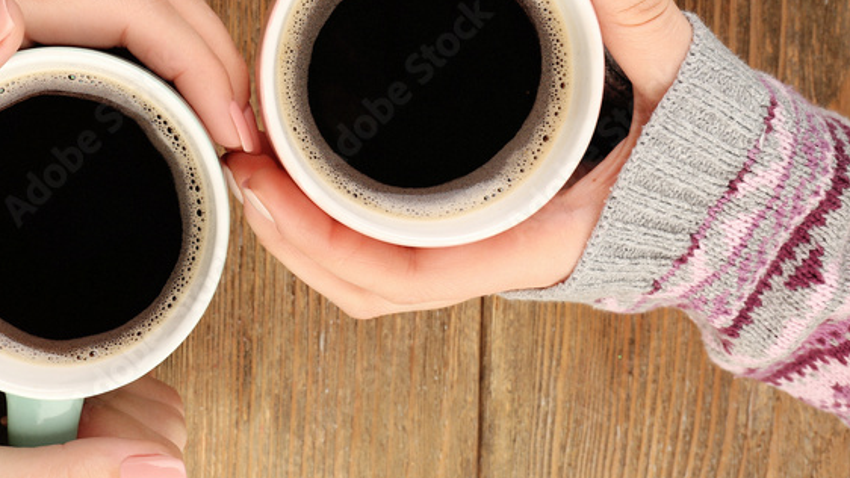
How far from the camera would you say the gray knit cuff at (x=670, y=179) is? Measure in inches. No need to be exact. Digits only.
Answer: 14
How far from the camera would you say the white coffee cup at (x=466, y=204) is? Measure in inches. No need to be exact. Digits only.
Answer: 13
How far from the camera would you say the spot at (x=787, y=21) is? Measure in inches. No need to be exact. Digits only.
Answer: 16
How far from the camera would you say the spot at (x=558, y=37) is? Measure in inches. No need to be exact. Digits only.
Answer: 13
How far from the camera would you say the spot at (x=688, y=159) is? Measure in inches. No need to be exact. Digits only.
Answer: 14
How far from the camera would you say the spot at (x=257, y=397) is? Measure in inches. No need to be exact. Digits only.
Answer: 16
